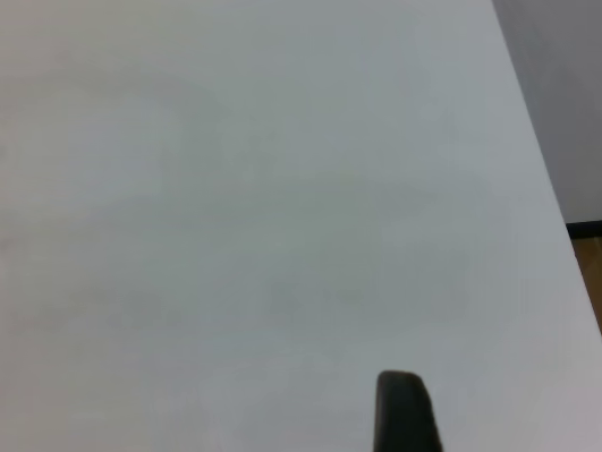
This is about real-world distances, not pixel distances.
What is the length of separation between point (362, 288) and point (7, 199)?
0.26 metres

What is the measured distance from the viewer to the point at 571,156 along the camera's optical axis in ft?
3.91

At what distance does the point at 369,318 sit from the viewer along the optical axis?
0.46 meters

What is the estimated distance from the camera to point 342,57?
579 millimetres

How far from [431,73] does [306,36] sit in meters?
0.11

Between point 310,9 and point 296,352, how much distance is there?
314mm

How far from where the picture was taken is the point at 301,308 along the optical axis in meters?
0.46

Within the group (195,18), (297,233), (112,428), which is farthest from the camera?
(195,18)

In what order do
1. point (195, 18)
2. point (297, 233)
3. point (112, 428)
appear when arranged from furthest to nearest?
1. point (195, 18)
2. point (297, 233)
3. point (112, 428)

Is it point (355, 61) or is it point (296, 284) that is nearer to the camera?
point (296, 284)

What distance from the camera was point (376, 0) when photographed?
615 mm

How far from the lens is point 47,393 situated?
0.42 meters

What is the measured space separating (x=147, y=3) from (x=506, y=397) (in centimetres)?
42.7

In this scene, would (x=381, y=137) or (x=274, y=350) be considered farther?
(x=381, y=137)

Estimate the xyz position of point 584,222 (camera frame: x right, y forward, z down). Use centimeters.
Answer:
(61.9, 154.1, -0.7)

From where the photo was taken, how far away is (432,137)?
1.779 feet

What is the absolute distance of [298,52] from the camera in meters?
0.58

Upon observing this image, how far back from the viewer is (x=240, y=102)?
1.800 feet

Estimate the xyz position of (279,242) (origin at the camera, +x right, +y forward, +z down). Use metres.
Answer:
(-0.015, 0.487, 0.012)

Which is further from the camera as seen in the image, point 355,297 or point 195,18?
point 195,18

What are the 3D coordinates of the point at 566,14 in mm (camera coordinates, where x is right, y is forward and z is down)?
(319, 851, -256)

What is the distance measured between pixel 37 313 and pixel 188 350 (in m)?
0.10

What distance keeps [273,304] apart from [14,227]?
0.19 m
